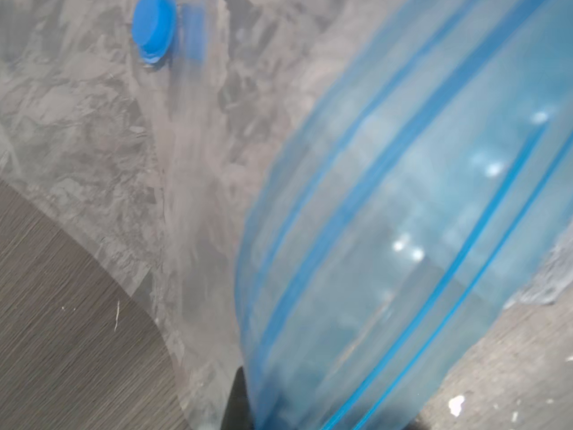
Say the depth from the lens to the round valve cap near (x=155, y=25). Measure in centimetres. Around 20.9 cm.
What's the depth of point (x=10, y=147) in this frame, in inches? Depth: 9.9 in.
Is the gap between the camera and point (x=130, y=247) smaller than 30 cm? Yes.
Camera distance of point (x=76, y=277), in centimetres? Roughly 23.4 cm from the viewpoint.
